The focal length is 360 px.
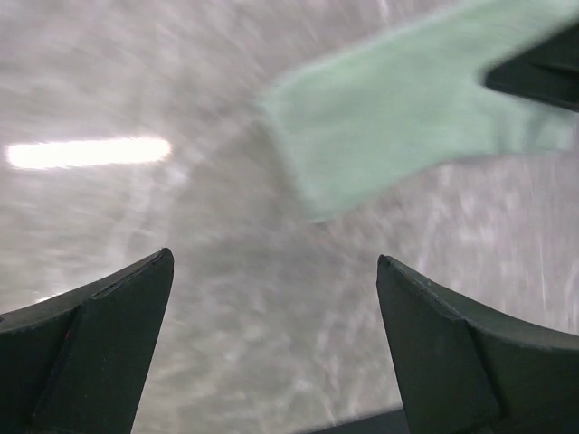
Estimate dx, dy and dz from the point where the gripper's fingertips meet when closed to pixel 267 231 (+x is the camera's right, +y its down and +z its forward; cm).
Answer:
(-1.3, -0.7, 17.3)

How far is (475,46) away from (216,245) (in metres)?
0.329

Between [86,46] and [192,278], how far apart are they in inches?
7.96

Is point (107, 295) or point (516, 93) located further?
point (516, 93)

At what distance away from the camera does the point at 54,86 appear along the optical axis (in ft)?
0.878

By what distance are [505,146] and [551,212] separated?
0.343 feet

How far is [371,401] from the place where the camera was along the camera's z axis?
0.368m

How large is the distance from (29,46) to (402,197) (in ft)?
1.114

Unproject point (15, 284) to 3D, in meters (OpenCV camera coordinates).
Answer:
(-0.212, 0.051, 0.272)

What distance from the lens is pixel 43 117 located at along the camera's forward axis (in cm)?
26.8

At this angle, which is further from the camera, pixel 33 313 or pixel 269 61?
pixel 269 61

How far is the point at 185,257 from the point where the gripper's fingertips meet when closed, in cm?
17.7

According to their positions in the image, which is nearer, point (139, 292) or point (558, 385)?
point (558, 385)

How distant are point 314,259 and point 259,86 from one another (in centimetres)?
16.4

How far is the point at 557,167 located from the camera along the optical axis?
1.344ft

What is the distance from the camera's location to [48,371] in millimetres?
73

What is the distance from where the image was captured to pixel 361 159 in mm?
341

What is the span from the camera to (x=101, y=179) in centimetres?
28.2

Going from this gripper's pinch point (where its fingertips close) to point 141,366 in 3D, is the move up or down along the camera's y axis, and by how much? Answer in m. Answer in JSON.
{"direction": "down", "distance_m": 0.033}

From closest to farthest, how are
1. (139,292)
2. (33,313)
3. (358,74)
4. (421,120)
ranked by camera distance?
1. (33,313)
2. (139,292)
3. (358,74)
4. (421,120)

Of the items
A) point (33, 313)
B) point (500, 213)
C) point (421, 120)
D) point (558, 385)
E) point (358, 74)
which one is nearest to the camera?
point (558, 385)

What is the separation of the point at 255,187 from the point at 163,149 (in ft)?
0.274

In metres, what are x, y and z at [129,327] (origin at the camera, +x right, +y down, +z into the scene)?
(-0.050, 0.034, 0.110)

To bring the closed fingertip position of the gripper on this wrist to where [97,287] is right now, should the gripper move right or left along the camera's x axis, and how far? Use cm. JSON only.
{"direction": "left", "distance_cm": 4.9}

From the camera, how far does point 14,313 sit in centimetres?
8.4

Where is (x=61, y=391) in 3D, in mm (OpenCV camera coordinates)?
(-51, 38, 78)

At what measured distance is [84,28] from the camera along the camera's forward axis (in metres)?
0.270
